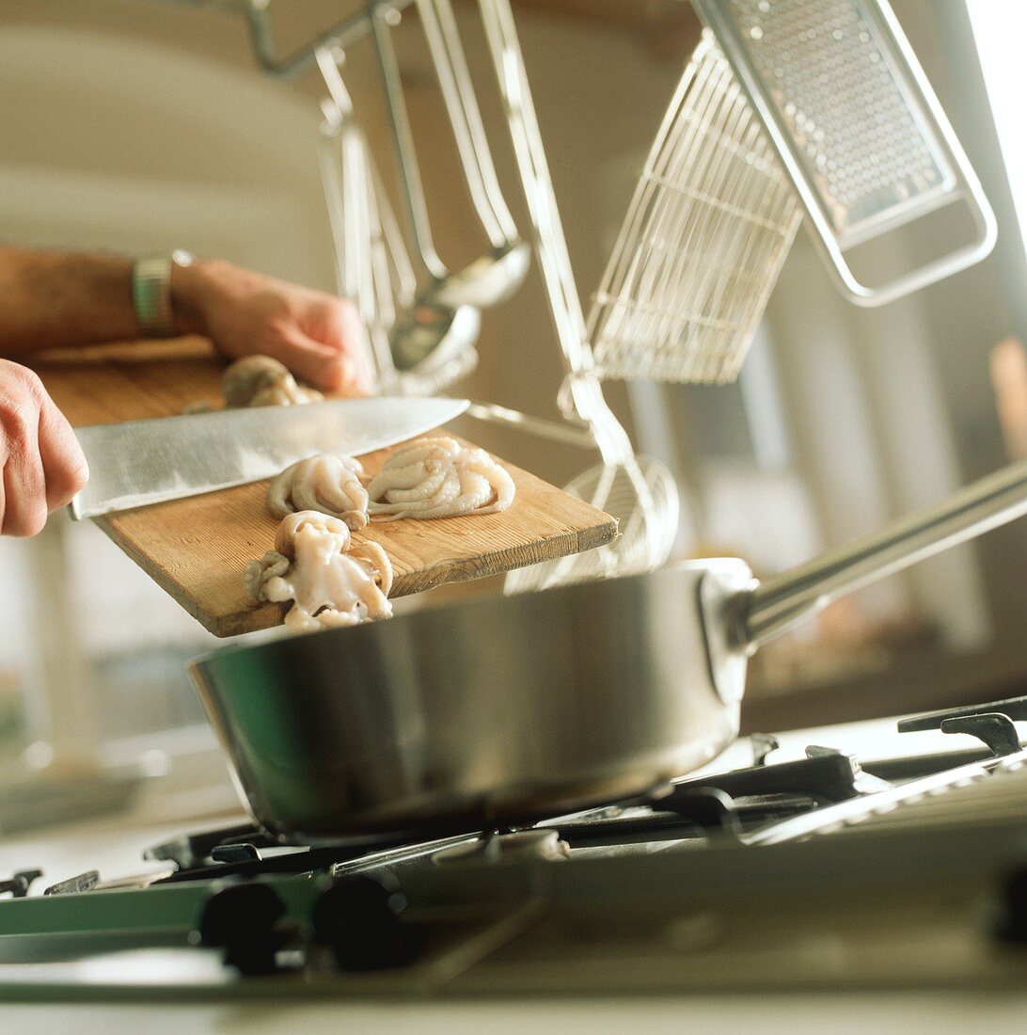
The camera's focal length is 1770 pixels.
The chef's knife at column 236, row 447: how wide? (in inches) ~1.6 inches.
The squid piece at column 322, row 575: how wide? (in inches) ~2.6 inches.
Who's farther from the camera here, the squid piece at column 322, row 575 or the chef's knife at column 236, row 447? The chef's knife.
